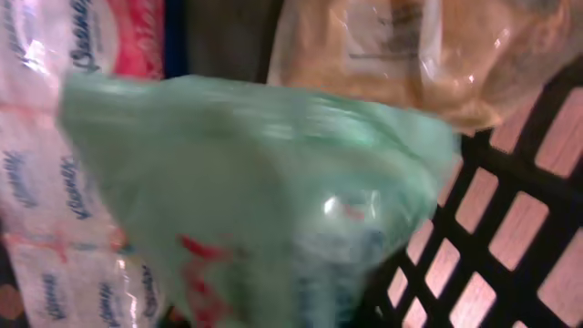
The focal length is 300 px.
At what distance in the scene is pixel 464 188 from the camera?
0.426 ft

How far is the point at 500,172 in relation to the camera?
0.112m

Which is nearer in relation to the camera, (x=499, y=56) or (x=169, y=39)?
(x=499, y=56)

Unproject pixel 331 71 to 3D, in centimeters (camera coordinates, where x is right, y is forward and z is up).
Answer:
(1.7, 13.4, 4.2)

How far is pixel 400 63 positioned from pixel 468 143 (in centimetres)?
4.8

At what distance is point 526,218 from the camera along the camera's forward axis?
9.8cm

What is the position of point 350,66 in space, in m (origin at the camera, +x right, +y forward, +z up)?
(0.025, 0.131, 0.044)

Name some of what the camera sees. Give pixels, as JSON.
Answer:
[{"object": "green bag", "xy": [256, 183]}]

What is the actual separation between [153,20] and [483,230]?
0.158 m

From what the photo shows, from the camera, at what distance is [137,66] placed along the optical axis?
0.117 meters

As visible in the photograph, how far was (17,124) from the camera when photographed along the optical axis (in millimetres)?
102

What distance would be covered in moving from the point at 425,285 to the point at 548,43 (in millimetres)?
111

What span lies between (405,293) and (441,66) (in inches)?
4.54

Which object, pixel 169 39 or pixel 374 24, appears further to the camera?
pixel 169 39

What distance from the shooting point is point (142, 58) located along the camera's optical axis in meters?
0.118

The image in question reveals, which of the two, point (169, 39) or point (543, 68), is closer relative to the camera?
point (543, 68)

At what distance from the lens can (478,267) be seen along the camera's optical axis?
114 mm

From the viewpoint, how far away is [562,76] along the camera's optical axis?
3.74 inches
